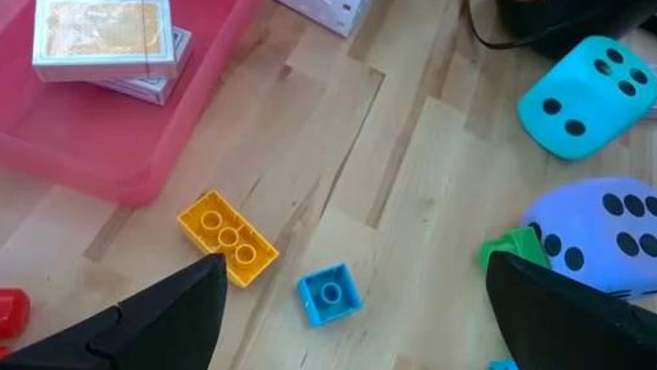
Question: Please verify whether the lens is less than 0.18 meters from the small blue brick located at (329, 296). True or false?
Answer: false

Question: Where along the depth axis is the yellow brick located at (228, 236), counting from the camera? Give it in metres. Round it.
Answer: 0.28

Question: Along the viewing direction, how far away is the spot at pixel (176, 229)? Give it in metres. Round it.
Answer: 0.29

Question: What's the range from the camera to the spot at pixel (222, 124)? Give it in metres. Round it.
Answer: 0.33

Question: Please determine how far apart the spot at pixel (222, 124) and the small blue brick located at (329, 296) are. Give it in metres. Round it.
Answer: 0.16

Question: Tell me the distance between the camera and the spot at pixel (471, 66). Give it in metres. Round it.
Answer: 0.43

